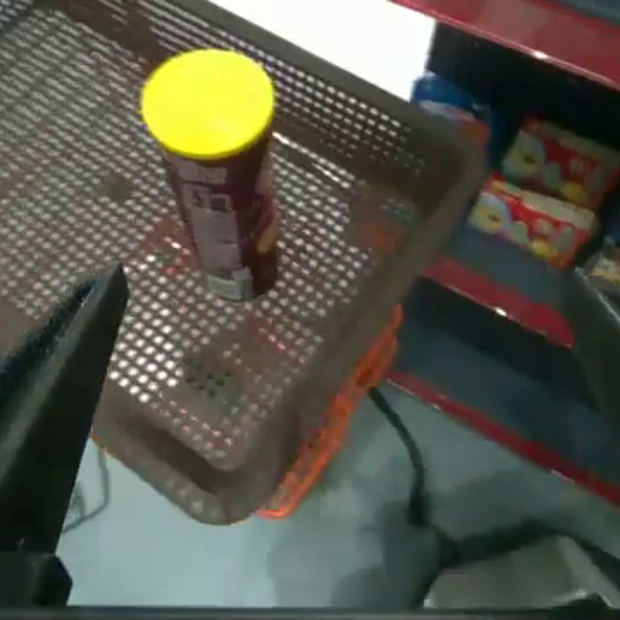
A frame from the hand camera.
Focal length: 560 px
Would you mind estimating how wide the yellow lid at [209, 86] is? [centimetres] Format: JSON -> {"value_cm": 8}
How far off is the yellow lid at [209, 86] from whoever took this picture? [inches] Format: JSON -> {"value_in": 13}
